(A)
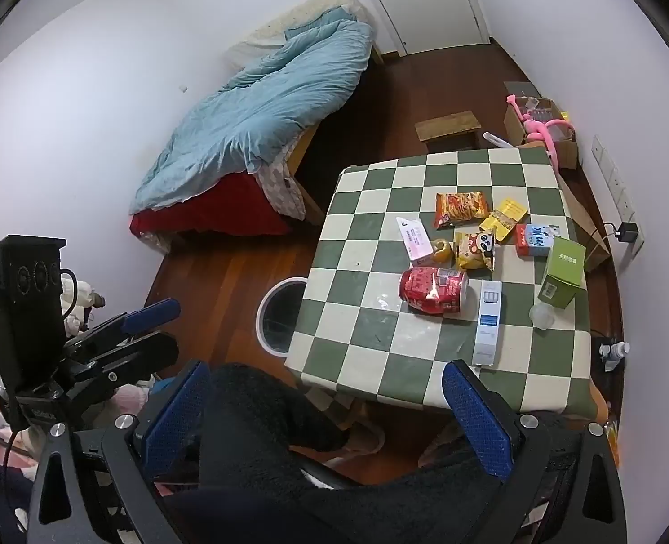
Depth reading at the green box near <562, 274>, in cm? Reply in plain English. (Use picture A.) From the lens, the green box near <562, 274> is about 29.9 cm away.
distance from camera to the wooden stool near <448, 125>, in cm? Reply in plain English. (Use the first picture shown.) Along the camera's viewing axis, the wooden stool near <448, 125> is 100.3 cm out.
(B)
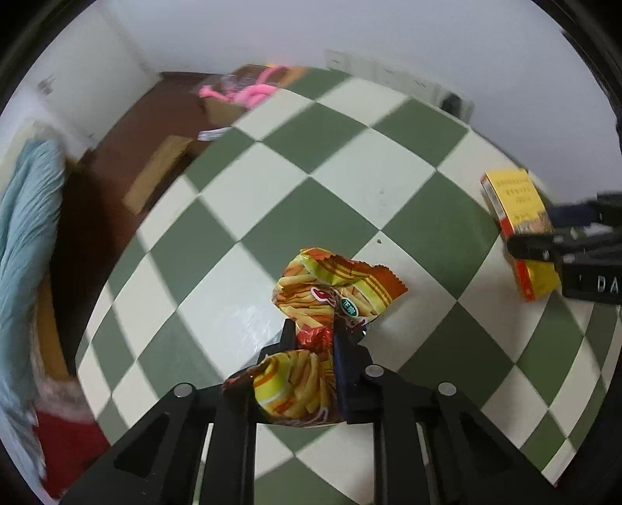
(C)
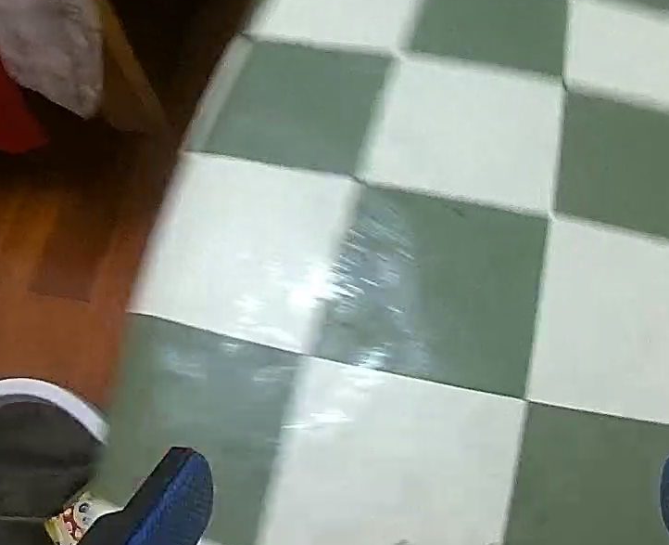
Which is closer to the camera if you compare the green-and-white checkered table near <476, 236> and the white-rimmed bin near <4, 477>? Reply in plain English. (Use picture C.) Of the green-and-white checkered table near <476, 236> and the white-rimmed bin near <4, 477>, the one in front from the camera's view is the green-and-white checkered table.
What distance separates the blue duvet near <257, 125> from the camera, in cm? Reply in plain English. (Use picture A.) The distance from the camera to the blue duvet near <257, 125> is 89.5 cm.
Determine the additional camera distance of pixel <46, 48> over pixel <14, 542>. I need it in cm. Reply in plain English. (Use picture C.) The depth of pixel <46, 48> minus the depth of pixel <14, 542> comes out to 10.4 cm.
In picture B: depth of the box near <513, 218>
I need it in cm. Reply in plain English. The distance between the camera and the box near <513, 218> comes out to 12.9 cm.
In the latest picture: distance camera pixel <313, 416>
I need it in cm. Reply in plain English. From the lens, pixel <313, 416> is about 19.9 cm away.
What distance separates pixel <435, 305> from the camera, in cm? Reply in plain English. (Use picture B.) Pixel <435, 305> is at a depth of 15.7 cm.
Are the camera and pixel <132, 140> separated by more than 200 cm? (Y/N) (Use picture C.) N
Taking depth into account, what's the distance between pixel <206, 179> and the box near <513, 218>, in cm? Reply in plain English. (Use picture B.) The actual distance between pixel <206, 179> and the box near <513, 218> is close to 28.6 cm.
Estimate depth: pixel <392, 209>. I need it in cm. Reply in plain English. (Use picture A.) The depth at pixel <392, 209> is 61.7 cm.
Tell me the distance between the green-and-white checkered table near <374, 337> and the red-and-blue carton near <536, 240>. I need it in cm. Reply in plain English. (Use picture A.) Measured point to point, the green-and-white checkered table near <374, 337> and the red-and-blue carton near <536, 240> are 34.7 cm apart.
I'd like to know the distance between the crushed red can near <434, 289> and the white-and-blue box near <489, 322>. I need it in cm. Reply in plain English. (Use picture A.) The segment joining the crushed red can near <434, 289> and the white-and-blue box near <489, 322> has a length of 10.4 cm.
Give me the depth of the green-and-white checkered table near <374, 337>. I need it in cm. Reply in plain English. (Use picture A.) Seen from the camera, the green-and-white checkered table near <374, 337> lies at a depth of 49.4 cm.
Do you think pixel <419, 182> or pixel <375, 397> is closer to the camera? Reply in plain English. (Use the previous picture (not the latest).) In the depth comparison of pixel <419, 182> and pixel <375, 397>, the closer one is pixel <375, 397>.
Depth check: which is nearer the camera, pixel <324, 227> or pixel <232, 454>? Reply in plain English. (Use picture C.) Of pixel <324, 227> and pixel <232, 454>, the one in front from the camera's view is pixel <232, 454>.
